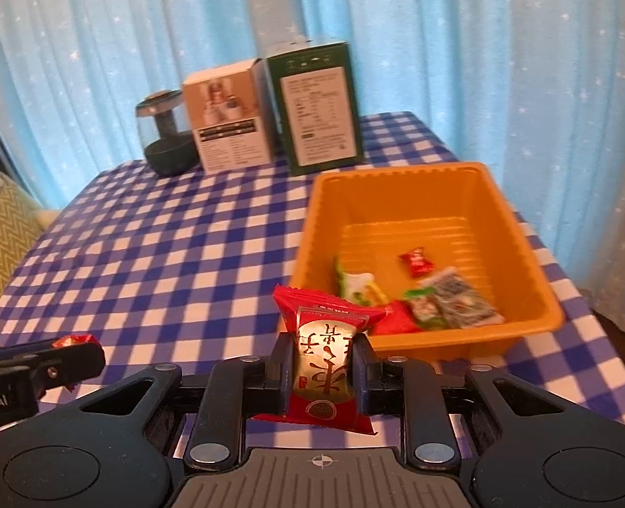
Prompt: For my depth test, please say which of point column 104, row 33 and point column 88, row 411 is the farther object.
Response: point column 104, row 33

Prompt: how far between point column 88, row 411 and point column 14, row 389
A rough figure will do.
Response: 7cm

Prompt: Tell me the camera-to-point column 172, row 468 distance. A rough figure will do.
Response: 5cm

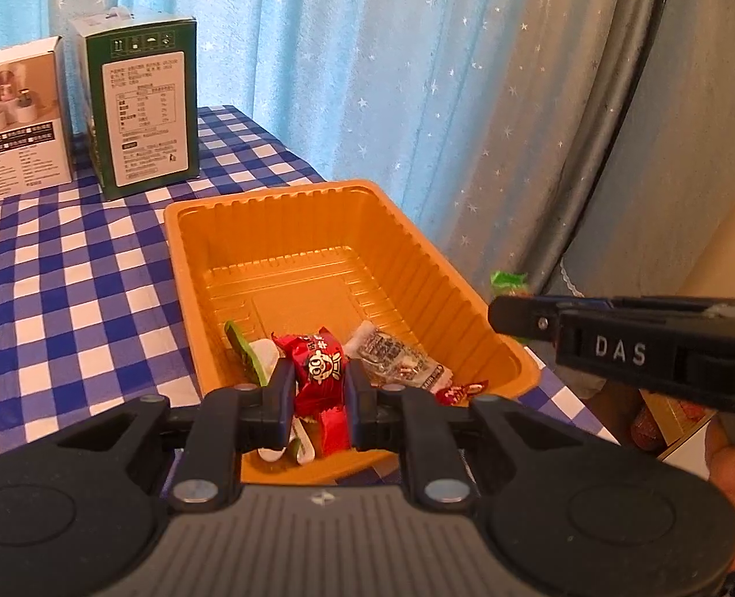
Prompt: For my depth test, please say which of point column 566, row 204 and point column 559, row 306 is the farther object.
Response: point column 566, row 204

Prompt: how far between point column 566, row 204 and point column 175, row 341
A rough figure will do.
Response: 116cm

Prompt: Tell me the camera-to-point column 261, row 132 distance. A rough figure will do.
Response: 63cm

